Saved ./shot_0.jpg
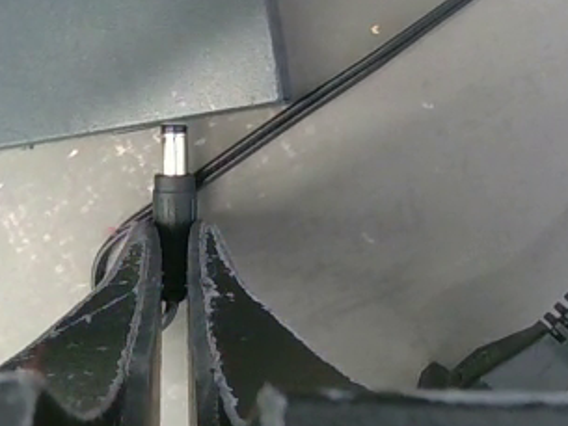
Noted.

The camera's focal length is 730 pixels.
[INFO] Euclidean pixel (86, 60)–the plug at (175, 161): 27 millimetres.
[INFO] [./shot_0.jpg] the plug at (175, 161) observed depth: 139 millimetres.
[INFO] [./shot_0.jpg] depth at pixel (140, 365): 82 millimetres.
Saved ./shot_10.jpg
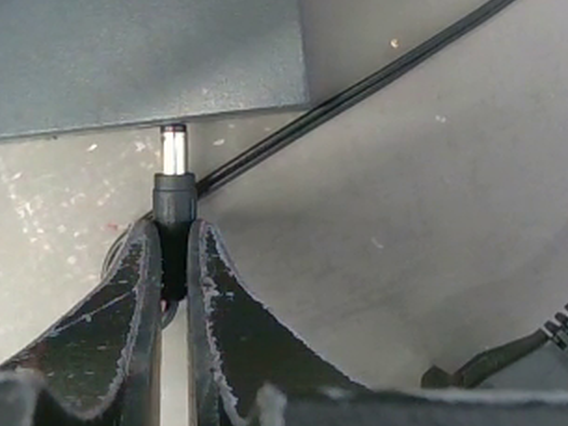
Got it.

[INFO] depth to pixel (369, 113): 151 millimetres.
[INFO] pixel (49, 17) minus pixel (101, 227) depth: -30 millimetres.
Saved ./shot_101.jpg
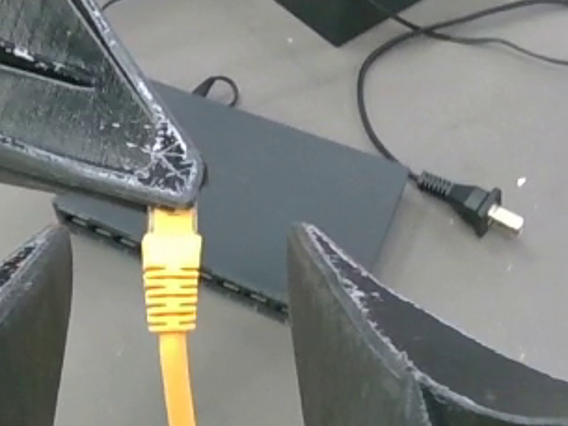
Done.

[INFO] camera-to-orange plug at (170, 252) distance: 169 millimetres.
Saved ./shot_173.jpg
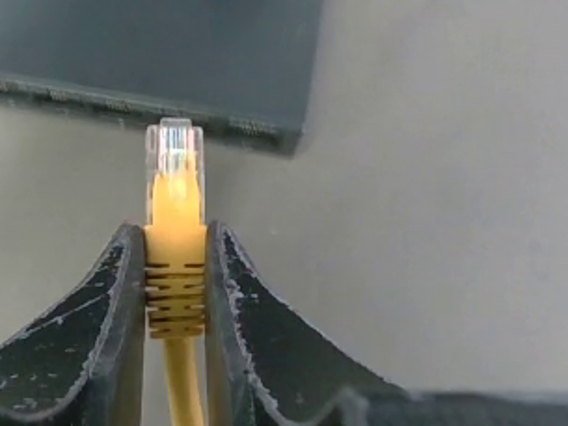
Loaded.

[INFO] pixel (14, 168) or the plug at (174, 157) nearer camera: The plug at (174, 157).
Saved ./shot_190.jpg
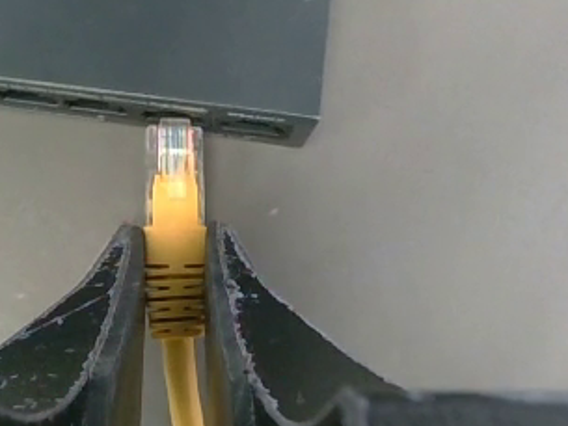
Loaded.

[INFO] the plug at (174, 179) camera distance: 140 millimetres.
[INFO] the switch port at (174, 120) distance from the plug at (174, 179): 13 millimetres.
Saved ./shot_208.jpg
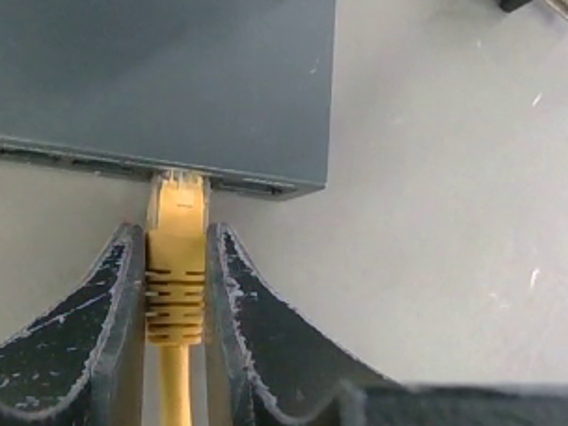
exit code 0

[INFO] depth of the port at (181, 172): 143 millimetres.
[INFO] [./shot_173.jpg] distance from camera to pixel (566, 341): 189 millimetres.
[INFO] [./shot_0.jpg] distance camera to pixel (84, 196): 152 millimetres.
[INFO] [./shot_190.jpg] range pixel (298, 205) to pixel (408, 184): 25 millimetres.
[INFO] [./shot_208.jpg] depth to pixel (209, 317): 127 millimetres.
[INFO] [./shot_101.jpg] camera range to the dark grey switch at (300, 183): 380 millimetres.
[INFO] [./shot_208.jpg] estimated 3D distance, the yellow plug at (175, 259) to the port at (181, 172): 17 millimetres.
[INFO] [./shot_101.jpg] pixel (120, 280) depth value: 366 millimetres.
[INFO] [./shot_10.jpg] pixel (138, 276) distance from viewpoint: 111 millimetres.
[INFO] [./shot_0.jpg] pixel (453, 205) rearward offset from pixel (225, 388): 72 millimetres.
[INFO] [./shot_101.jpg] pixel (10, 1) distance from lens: 165 millimetres.
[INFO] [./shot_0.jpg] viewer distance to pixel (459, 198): 146 millimetres.
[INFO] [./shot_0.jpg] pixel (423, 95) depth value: 144 millimetres.
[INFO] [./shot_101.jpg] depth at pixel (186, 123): 398 millimetres.
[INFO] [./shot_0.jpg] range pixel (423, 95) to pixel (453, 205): 22 millimetres.
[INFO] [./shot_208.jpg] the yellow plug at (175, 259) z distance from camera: 140 millimetres.
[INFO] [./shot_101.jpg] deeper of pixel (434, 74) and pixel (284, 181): Pixel (434, 74).
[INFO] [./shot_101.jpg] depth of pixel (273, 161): 387 millimetres.
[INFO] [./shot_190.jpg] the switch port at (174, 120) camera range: 145 millimetres.
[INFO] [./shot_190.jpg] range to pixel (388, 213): 163 millimetres.
